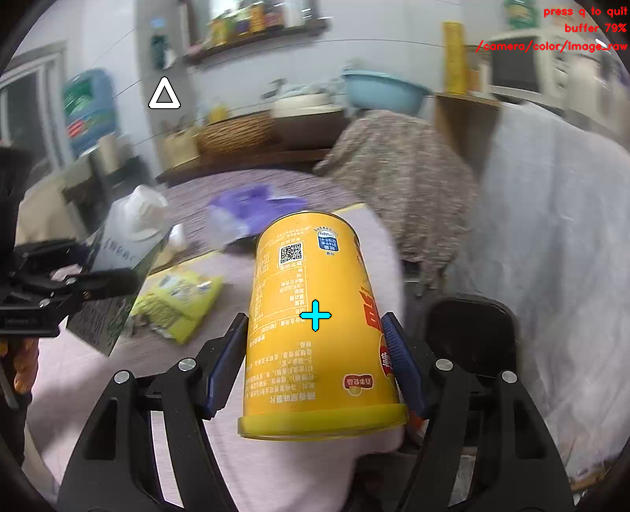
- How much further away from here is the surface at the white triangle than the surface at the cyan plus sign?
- about 72.1 cm
